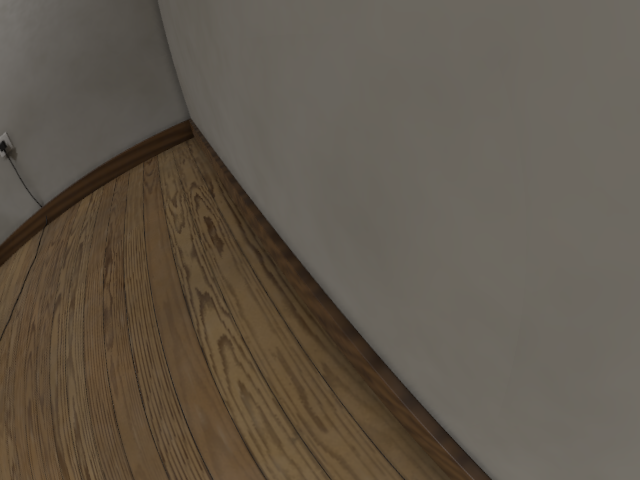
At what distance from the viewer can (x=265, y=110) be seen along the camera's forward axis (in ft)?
0.692

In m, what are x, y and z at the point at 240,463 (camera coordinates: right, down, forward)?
(-0.105, 0.296, 0.248)

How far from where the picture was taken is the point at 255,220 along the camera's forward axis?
1.490 feet

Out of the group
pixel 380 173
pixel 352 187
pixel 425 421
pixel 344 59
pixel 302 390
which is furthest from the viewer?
pixel 302 390

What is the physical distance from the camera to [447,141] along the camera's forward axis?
80mm

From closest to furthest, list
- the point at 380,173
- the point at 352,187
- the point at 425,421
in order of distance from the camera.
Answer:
1. the point at 380,173
2. the point at 352,187
3. the point at 425,421

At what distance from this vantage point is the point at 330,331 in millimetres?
346

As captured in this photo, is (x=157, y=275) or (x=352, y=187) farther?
(x=157, y=275)

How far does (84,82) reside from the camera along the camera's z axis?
596 mm

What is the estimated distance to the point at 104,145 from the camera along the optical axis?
801 millimetres

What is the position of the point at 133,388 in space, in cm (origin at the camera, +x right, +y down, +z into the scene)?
(-31.8, 25.3, 31.8)

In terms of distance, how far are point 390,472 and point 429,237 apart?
313 millimetres

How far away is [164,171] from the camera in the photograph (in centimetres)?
83.3

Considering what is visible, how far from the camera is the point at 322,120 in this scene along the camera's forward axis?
0.471 feet

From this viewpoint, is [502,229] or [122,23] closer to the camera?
[502,229]

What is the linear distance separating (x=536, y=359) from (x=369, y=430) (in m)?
0.276

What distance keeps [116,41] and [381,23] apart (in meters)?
1.172

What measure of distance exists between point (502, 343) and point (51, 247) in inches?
48.68

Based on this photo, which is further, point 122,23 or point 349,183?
point 122,23

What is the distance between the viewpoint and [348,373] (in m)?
0.332

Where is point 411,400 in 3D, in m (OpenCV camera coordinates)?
(0.093, 0.163, 0.221)

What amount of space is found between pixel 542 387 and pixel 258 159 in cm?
33.5

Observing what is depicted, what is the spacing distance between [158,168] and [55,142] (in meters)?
0.536
